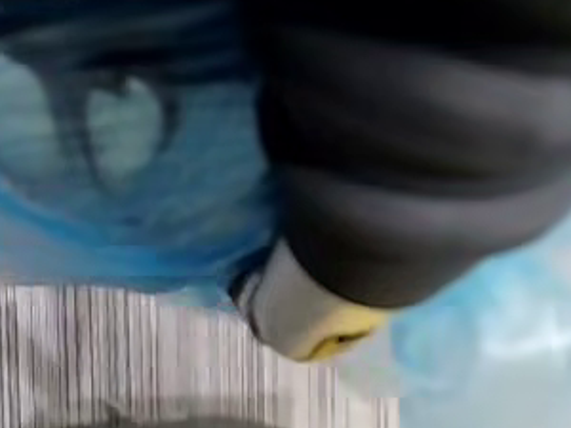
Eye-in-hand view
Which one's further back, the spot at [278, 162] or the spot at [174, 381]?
spot at [174, 381]
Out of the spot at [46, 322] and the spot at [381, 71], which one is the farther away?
spot at [46, 322]
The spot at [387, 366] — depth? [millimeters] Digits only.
111
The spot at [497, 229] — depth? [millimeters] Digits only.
62
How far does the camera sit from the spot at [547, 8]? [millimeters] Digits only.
46
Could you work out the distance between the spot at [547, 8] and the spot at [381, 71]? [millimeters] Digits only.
13
